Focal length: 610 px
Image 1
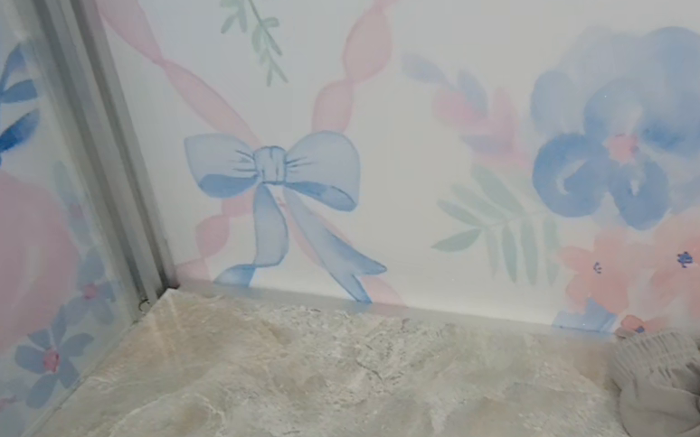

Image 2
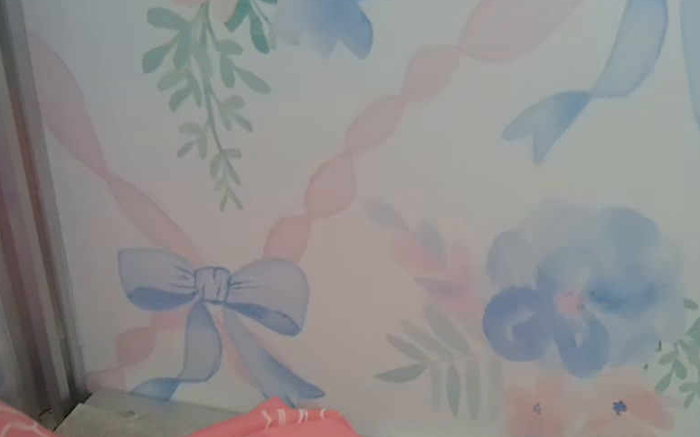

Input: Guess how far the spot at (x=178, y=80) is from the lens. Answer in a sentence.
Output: Seen from the camera, the spot at (x=178, y=80) lies at a depth of 445 mm.
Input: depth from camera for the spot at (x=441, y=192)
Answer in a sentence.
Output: The distance between the camera and the spot at (x=441, y=192) comes out to 425 mm.
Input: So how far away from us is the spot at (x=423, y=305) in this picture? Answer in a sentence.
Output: The camera is separated from the spot at (x=423, y=305) by 458 mm.
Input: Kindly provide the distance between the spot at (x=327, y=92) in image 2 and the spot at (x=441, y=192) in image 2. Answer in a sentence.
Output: The segment joining the spot at (x=327, y=92) in image 2 and the spot at (x=441, y=192) in image 2 has a length of 95 mm.
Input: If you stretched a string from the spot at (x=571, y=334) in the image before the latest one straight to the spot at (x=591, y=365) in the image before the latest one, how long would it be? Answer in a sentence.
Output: The Euclidean distance from the spot at (x=571, y=334) in the image before the latest one to the spot at (x=591, y=365) in the image before the latest one measures 44 mm.
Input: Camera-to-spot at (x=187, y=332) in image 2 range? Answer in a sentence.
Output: The spot at (x=187, y=332) in image 2 sits 518 mm from the camera.
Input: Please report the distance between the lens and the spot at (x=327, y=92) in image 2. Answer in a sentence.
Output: The z-distance from the camera to the spot at (x=327, y=92) in image 2 is 423 mm.
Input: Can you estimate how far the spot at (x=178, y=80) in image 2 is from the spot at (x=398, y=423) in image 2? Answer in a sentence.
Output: The vector from the spot at (x=398, y=423) in image 2 to the spot at (x=178, y=80) in image 2 has a length of 285 mm.
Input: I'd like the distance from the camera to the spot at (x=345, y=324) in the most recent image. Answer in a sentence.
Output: Along the camera's viewing axis, the spot at (x=345, y=324) in the most recent image is 480 mm out.
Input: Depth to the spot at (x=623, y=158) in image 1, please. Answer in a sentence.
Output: The depth at the spot at (x=623, y=158) in image 1 is 413 mm.
